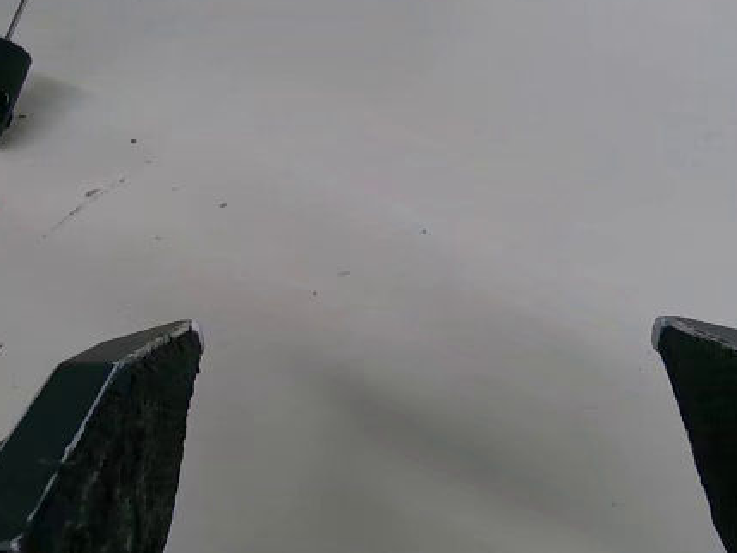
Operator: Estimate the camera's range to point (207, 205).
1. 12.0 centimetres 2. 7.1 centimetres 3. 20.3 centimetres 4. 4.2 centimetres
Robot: 3.
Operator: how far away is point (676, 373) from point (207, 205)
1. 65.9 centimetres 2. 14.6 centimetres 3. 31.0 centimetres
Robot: 2.
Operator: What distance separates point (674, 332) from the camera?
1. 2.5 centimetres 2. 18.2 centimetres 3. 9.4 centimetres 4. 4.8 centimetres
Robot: 3.
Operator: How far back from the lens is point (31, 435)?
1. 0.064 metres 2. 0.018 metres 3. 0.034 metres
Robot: 1.
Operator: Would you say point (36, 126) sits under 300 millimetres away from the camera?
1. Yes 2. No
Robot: 1.
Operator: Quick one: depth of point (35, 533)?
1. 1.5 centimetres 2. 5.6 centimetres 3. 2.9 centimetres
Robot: 2.
